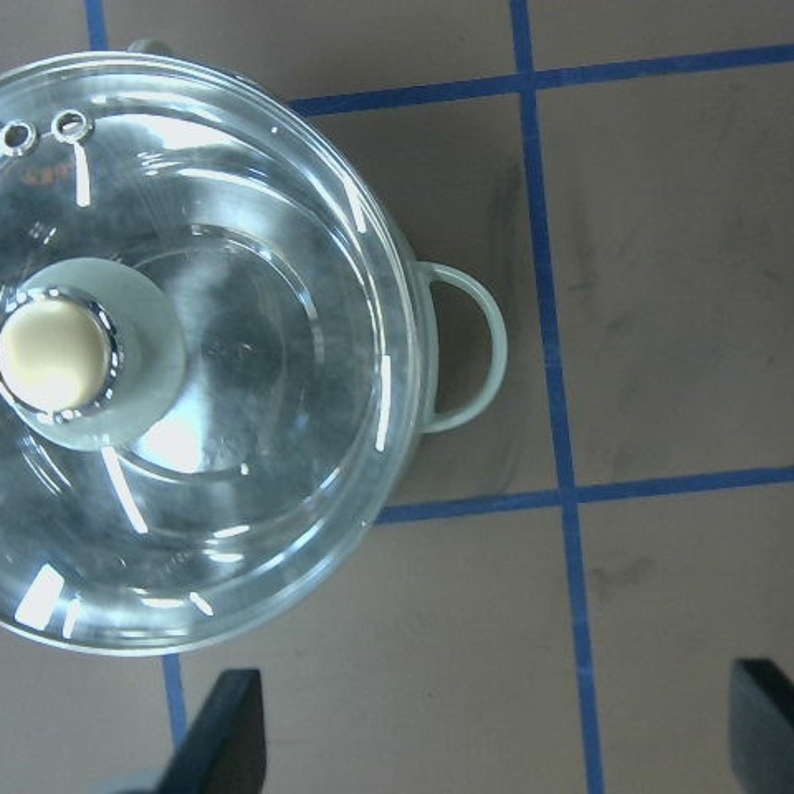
For alignment with the beige knob at (53, 348), the direction of travel is left.
In camera coordinates, the beige knob at (53, 348) has a depth of 249mm.
Looking down the gripper's axis, the fingertips are behind the lid at (162, 359) by 122mm.
To center the lid at (162, 359) on the tool axis, the gripper moves 110mm to the left and 61mm up.
